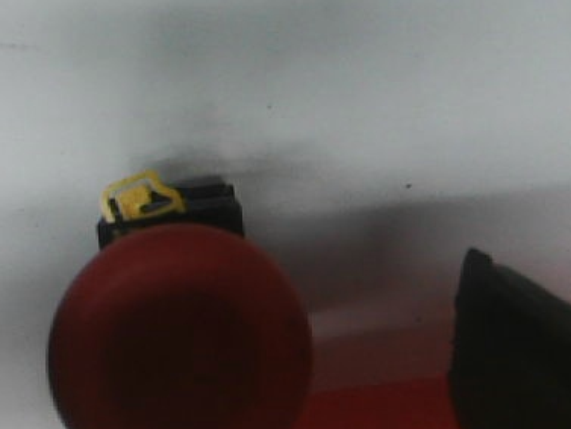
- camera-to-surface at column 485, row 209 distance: 194 mm
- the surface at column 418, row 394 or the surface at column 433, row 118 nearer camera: the surface at column 418, row 394
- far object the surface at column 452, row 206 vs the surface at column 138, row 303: the surface at column 452, row 206
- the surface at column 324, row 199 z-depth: 188 mm
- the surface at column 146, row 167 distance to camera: 181 mm
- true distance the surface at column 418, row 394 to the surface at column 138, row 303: 78 mm
